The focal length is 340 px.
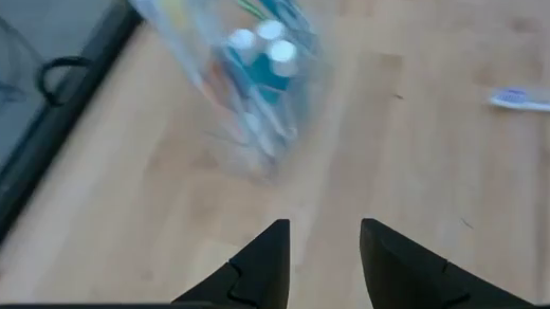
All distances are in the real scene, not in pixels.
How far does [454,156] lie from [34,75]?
80.00 inches

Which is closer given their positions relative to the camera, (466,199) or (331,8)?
(466,199)

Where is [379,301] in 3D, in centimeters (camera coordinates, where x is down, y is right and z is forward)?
(3.8, 2.7, 8.6)

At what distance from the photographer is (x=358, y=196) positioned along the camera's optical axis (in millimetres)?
313

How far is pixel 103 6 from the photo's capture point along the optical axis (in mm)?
1925

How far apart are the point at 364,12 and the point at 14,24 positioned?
2267 millimetres

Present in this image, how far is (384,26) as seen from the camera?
1.318 ft

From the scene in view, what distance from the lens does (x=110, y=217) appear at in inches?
13.68

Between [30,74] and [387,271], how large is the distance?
215.0cm

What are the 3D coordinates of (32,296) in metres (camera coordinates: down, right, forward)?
(0.134, -0.227, 0.323)

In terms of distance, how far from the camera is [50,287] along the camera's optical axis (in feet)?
1.065

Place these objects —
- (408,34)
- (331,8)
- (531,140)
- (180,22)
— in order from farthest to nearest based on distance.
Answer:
(331,8), (408,34), (531,140), (180,22)

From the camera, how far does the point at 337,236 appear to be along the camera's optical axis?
0.299 meters

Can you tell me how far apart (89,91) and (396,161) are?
1.183 ft

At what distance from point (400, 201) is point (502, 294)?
0.843 ft

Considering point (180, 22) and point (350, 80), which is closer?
point (180, 22)

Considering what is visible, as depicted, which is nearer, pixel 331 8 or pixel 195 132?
pixel 195 132

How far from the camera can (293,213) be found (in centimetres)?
31.6

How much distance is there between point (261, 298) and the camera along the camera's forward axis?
6.1cm

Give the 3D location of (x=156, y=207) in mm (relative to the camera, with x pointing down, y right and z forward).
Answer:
(53, -118, 344)

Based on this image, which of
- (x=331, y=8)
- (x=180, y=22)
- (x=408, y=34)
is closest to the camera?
(x=180, y=22)

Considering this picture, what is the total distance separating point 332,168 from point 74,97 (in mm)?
310

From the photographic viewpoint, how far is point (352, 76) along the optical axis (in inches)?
14.84
